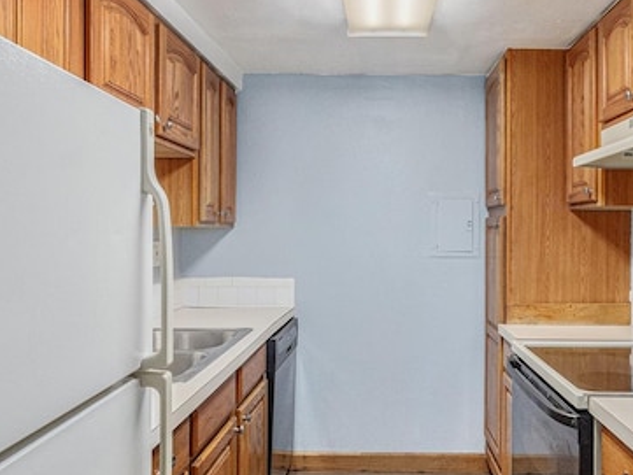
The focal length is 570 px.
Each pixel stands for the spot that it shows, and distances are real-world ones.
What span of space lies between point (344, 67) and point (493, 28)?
91cm

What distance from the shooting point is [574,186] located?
2.42 metres

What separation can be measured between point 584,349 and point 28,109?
196cm

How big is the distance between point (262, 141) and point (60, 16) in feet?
5.74

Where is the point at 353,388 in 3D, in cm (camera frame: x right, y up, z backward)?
(22, -84, -318)

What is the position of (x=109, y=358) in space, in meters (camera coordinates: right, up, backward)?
(-0.27, -0.16, -0.81)

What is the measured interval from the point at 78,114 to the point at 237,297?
2.54 meters

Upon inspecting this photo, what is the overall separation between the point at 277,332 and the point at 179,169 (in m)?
0.88

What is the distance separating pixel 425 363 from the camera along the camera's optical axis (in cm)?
312

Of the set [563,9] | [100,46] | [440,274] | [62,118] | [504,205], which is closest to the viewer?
[62,118]

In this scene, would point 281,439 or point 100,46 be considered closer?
point 100,46

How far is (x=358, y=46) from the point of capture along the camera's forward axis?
2.61 meters

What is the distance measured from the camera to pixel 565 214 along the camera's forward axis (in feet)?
8.39

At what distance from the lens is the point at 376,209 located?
10.3 feet

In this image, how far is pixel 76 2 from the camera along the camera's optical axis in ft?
5.15

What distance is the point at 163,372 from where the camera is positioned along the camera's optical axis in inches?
35.8

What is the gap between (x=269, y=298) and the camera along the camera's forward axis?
3208 millimetres

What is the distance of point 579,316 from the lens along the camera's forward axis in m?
2.54

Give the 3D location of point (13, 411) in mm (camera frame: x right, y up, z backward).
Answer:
(-295, -171, -610)

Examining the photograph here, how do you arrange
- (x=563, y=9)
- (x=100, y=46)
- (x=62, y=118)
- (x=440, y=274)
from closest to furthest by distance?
1. (x=62, y=118)
2. (x=100, y=46)
3. (x=563, y=9)
4. (x=440, y=274)

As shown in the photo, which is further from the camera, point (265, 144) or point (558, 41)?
point (265, 144)

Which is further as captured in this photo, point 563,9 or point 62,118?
point 563,9

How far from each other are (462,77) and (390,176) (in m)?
0.68
